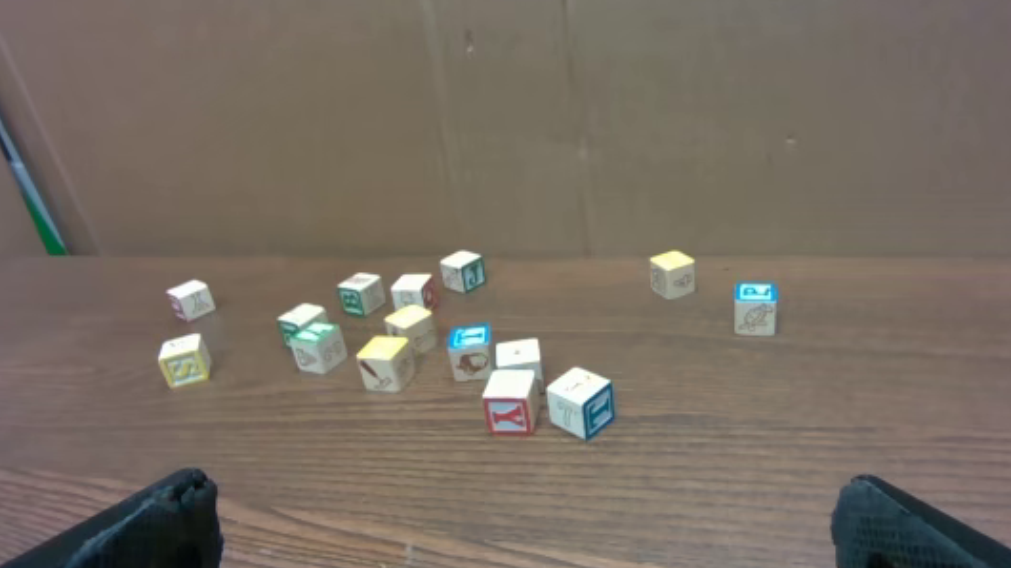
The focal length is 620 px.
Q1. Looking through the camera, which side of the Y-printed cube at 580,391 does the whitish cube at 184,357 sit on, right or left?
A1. Left

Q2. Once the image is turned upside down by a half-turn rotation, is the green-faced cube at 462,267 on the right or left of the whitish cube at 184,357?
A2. Left

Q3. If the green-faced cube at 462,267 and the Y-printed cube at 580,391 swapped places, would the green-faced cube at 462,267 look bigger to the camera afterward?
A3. Yes

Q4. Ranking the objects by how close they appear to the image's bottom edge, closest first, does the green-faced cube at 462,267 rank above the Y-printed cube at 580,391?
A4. No

